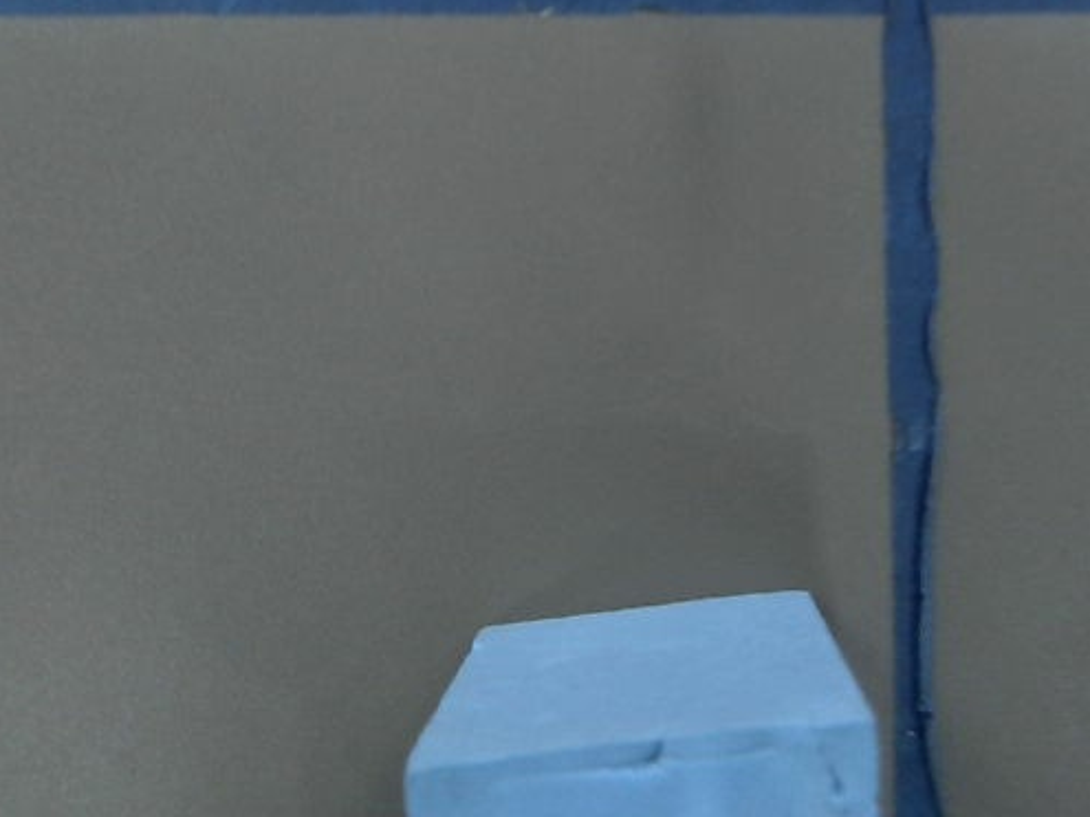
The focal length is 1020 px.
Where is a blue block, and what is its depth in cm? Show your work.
Position in the image: (701, 707)
Edge pixels: (441, 704), (866, 704)
Size in pixels = 866 - 441 = 425 px
Physical size ≈ 6.0 cm
Distance from the camera = focal length * physical size / size in pixels = 1020 * 6.0 / 425 = 14.4 cm
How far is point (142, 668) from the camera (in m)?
0.184
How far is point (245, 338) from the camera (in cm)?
18.3
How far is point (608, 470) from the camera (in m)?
0.180
